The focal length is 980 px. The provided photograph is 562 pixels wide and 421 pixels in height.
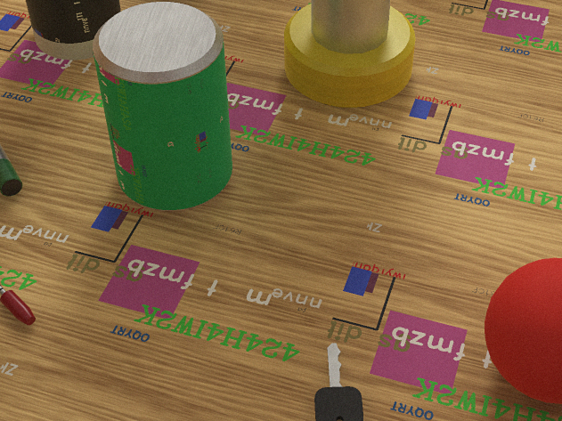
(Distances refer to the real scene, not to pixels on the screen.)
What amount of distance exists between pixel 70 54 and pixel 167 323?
0.839ft

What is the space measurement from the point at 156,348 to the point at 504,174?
0.827 feet

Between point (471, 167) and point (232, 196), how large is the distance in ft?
0.52

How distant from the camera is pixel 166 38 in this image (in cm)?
55.3

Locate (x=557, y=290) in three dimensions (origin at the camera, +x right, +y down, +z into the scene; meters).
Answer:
(0.136, 0.039, 0.477)

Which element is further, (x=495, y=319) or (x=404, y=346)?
(x=404, y=346)

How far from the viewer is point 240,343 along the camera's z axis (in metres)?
0.54

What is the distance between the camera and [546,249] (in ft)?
1.92

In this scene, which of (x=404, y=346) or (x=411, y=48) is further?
(x=411, y=48)

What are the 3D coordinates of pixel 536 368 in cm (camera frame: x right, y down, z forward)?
(12.5, 7.7, 47.4)

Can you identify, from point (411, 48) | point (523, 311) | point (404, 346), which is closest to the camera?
point (523, 311)

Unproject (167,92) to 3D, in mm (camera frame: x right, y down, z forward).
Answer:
(-62, -65, 538)

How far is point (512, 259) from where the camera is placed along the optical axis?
0.58 metres

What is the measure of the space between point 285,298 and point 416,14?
0.966 ft

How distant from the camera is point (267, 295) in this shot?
566mm

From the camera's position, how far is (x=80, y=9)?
27.10 inches

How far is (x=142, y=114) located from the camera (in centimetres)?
55.1

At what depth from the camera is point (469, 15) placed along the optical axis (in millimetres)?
750

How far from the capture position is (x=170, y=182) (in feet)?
1.93

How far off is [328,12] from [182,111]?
14.8 centimetres

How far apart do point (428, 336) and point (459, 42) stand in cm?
27.4

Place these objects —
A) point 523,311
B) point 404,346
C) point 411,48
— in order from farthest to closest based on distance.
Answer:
point 411,48, point 404,346, point 523,311
